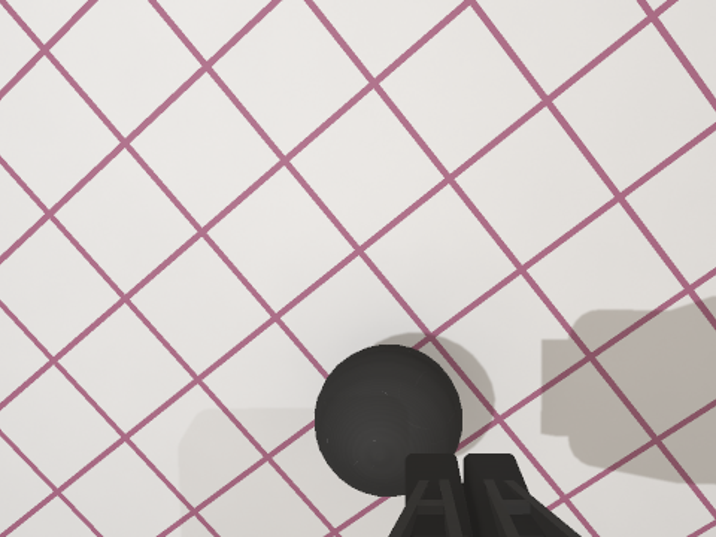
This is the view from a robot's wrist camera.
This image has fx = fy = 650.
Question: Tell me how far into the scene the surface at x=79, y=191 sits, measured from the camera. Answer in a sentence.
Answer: The camera sees the surface at x=79, y=191 at a depth of 20.8 cm.

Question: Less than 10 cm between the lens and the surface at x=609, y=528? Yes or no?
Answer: No.

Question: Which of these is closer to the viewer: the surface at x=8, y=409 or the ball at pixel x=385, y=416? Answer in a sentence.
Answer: In the comparison between the surface at x=8, y=409 and the ball at pixel x=385, y=416, the closer to the camera is the ball at pixel x=385, y=416.

